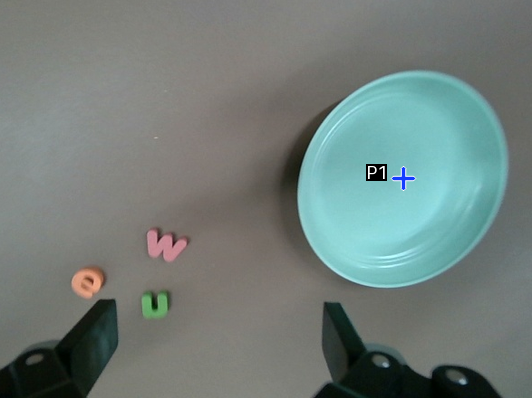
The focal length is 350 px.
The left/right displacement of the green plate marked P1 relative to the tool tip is one hundred sixty-one millimetres to the right.
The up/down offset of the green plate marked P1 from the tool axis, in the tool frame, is forty-three millimetres up.
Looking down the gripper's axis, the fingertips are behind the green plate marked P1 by one hundred seventy-three millimetres.
